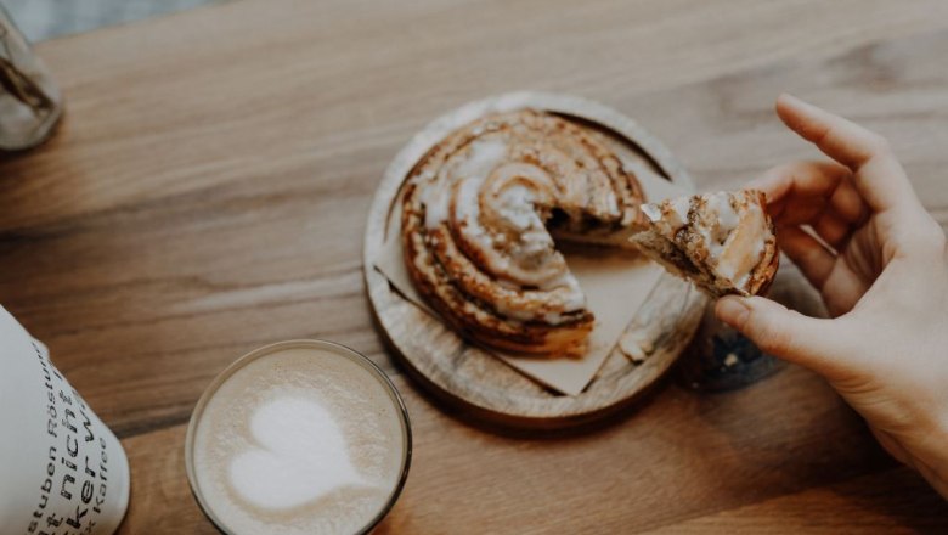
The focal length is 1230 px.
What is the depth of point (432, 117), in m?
0.677
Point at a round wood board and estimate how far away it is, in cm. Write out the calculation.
Position in the image: (485, 370)
Opposite edges: (514, 426), (551, 95)
Apparent size = sqrt((551 - 514)^2 + (426 - 95)^2) = 333 px
Physical size: about 16.5 cm
Distance = focal length * physical size / apparent size = 1230 * 16.5 / 333 = 60.9 cm
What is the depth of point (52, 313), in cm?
63.3
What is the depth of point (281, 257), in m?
0.643
